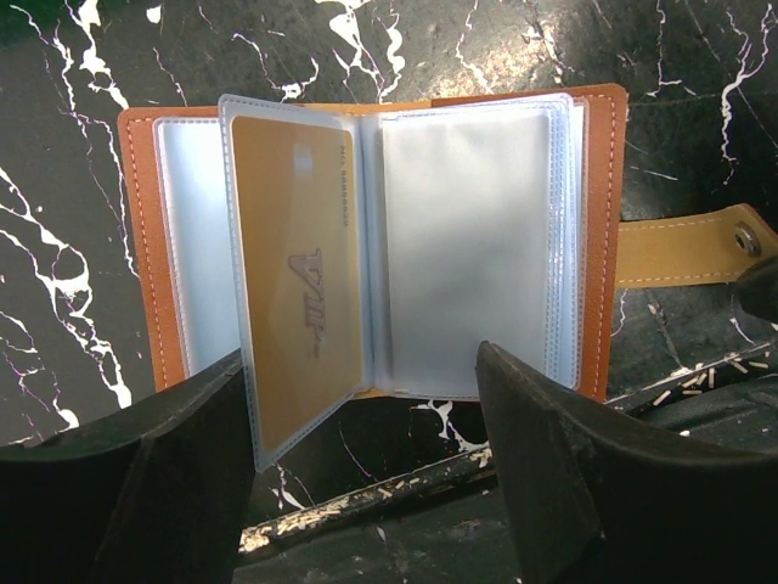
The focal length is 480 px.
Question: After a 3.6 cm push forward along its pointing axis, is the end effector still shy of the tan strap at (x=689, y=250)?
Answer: No

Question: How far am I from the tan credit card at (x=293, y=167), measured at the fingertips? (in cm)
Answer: 6.1 cm

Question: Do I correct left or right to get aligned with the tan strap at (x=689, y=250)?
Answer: Right

